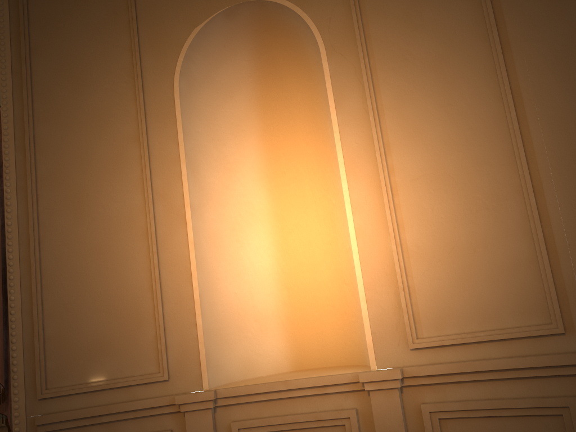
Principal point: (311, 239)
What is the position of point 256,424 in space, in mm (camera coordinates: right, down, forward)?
(-288, 983, 2647)

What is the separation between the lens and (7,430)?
284 centimetres

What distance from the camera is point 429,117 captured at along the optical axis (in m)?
2.55

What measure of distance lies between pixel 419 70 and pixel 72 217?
83.3 inches

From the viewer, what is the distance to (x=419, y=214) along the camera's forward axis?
2.53m

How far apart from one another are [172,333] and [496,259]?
1.76 m

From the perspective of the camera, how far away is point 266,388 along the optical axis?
265 centimetres

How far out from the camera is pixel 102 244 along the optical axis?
9.47ft

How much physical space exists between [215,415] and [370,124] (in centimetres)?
179

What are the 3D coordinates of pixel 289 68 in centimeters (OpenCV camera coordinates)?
(-14, -113, 333)

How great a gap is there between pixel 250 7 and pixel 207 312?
1889mm

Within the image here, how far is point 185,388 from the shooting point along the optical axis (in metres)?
2.75

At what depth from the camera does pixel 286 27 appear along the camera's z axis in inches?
125

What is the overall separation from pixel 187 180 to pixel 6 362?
55.7 inches

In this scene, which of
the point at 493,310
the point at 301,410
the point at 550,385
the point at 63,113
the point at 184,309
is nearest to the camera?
the point at 550,385

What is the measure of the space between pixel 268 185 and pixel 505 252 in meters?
1.62

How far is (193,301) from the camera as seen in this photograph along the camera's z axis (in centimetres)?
282

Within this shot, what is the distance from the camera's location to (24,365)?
2718 mm

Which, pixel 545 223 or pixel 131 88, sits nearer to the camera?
pixel 545 223

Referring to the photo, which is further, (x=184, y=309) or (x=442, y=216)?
(x=184, y=309)

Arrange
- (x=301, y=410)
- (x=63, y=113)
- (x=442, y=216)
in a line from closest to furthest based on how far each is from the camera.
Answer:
(x=442, y=216) < (x=301, y=410) < (x=63, y=113)

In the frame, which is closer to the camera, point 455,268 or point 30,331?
point 455,268

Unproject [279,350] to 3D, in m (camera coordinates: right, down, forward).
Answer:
(-0.20, 0.70, 3.14)
